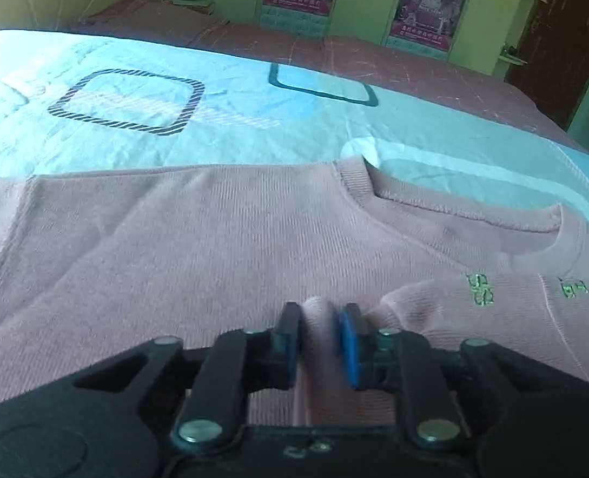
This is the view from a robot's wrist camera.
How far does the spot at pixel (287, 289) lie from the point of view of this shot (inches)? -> 6.5 inches
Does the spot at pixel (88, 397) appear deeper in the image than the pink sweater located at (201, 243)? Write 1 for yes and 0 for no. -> 0
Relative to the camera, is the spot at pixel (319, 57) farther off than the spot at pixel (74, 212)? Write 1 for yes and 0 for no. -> 1
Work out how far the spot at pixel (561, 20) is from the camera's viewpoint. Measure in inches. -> 87.5 inches
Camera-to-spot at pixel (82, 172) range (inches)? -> 7.5 inches
